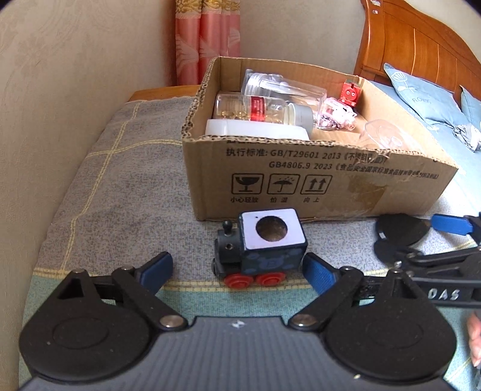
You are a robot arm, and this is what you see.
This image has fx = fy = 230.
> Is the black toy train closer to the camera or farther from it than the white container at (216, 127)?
closer
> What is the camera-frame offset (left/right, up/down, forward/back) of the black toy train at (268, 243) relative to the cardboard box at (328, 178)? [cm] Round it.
5 left, then 4 down, then 3 back
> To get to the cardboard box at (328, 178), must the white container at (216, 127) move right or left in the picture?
right
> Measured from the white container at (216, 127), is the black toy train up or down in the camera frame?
down
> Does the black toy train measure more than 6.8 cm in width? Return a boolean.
False
